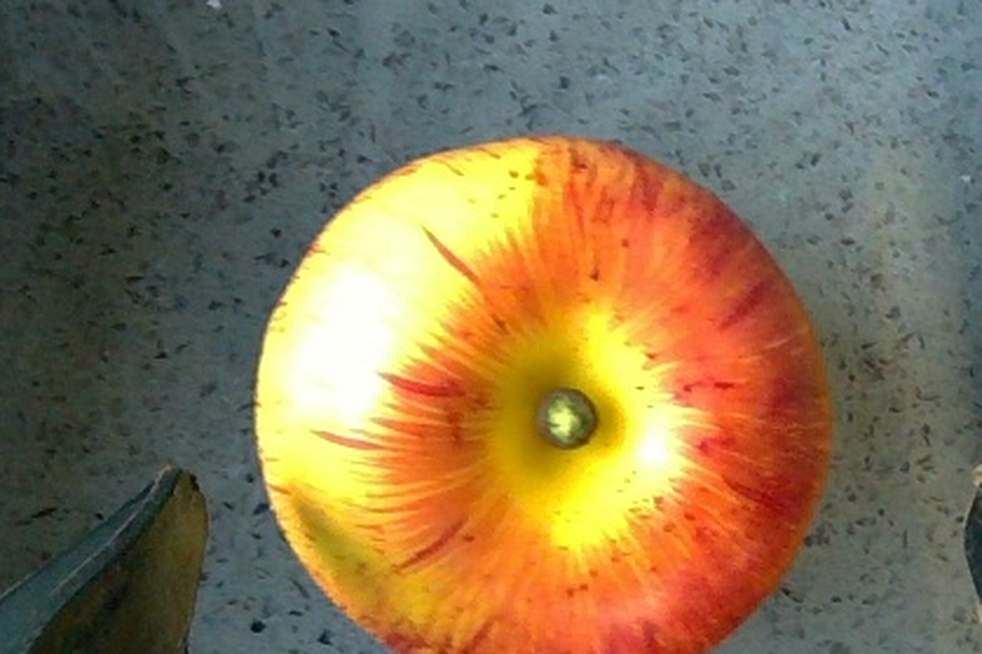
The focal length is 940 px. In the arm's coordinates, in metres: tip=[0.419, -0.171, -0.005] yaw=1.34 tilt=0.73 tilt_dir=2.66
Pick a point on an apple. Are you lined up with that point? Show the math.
Apple: at (542, 413)
Going straight down, the gripper lands at: (569, 503)
Error right in the picture ≈ -0.002 m
Error up in the picture ≈ 0.010 m
Picture right, in the arm's axes = (cos(yaw), sin(yaw)) = (cos(1.34), sin(1.34)) = (0.229, 0.973)
Picture up, in the arm's axes = (-sin(yaw), cos(yaw)) = (-0.973, 0.229)
Move = error right × picture right + error up × picture up = -0.002 × (0.229, 0.973) + 0.010 × (-0.973, 0.229) = (-0.010, 0.000) m
Target = tip + move = (0.419, -0.171) + (-0.010, 0.000) = (0.409, -0.171) m
Distance to move = √((-0.010)² + 0.000²) = 0.010 m
Lined up (within 0.02 m)? 0.010 < 0.02, so yes
